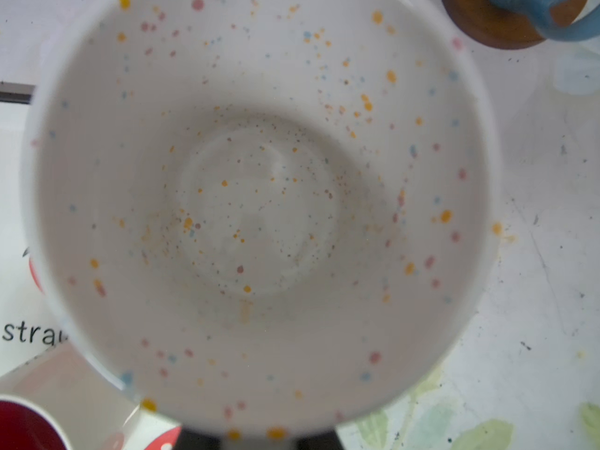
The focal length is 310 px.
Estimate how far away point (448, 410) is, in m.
0.228
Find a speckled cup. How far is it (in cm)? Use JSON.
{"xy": [260, 160], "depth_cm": 13.9}
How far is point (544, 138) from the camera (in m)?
0.238
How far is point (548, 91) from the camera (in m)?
0.240
